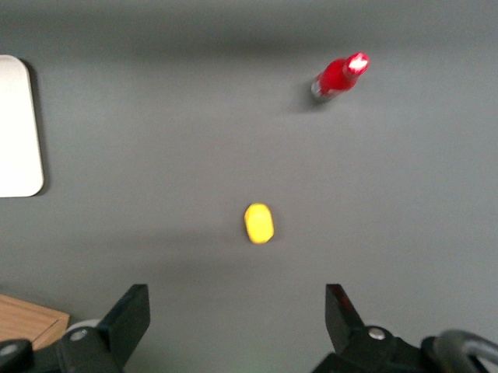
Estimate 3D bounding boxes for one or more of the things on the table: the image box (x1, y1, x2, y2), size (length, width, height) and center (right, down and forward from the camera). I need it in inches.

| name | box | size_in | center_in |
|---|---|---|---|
| red bottle | [311, 52, 370, 101] | [1.8, 1.6, 7.2] | [5.3, -6.7, 19.2] |
| yellow oval object | [244, 203, 274, 244] | [3.1, 2.1, 1.6] | [0.8, 2.8, 23.4] |

